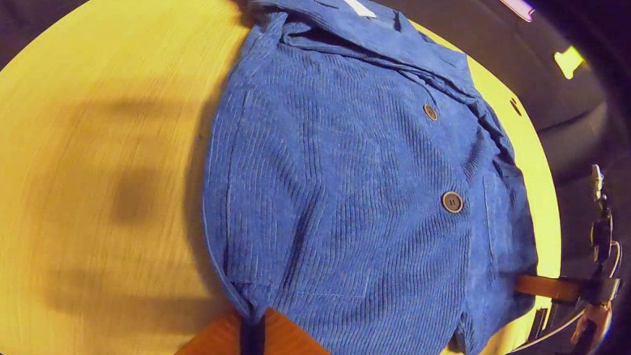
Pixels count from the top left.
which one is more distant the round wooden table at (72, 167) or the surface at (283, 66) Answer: surface at (283, 66)
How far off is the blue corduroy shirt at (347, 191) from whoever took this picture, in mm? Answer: 165
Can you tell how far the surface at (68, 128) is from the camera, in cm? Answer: 12.4
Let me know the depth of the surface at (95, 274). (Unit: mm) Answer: 100
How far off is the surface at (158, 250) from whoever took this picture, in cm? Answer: 12.1
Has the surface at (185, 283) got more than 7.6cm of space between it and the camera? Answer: Yes
